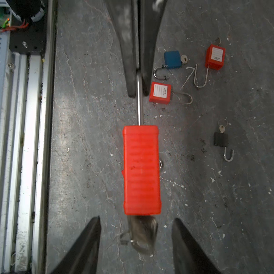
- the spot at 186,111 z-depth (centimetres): 36.6
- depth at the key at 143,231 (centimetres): 9.4
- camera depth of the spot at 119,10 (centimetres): 8.2
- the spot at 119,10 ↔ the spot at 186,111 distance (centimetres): 31.0
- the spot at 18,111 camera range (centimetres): 32.3
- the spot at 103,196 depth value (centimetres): 31.9
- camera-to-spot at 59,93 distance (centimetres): 34.0
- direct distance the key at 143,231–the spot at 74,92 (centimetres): 32.3
